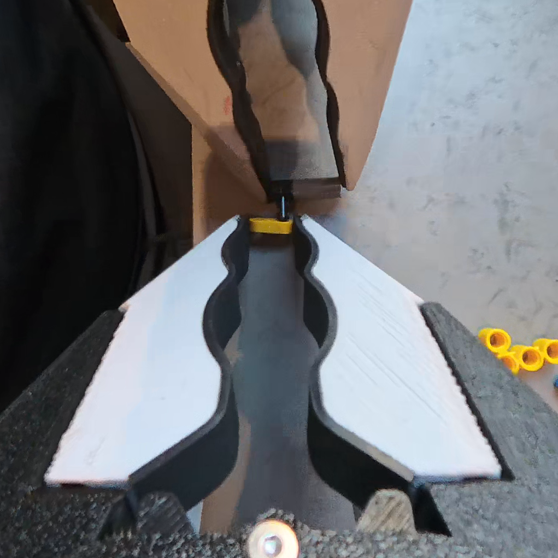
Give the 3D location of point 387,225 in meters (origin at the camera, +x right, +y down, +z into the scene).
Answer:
(0.038, -0.019, 0.154)

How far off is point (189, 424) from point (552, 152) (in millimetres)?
153

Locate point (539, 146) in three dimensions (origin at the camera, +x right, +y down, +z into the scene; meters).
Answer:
(0.091, -0.047, 0.153)

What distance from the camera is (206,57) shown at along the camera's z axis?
0.110 metres

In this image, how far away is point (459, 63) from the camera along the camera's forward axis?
0.156 metres

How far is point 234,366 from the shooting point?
6.05 inches

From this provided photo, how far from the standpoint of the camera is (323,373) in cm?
8.0

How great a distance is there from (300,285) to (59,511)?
0.347 ft

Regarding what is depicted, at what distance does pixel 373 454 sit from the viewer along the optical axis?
0.220 feet

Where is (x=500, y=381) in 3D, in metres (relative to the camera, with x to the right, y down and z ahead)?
(0.039, 0.018, 0.080)

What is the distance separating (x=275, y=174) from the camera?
157 mm

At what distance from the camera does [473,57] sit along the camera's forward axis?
0.156 meters

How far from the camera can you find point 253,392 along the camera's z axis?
6.01 inches

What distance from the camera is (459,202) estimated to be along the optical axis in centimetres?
15.4
